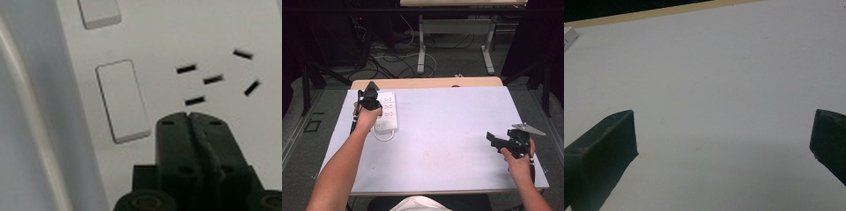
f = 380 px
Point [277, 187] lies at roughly 14 centimetres from the camera.
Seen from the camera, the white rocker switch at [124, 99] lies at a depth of 14 centimetres.
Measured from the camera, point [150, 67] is 15 centimetres away.
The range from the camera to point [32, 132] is 15 centimetres.
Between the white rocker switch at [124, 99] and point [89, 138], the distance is 2 centimetres.
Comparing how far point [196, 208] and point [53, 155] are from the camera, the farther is point [53, 155].
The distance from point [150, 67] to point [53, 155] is 5 centimetres.
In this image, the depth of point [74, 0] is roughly 15 centimetres.
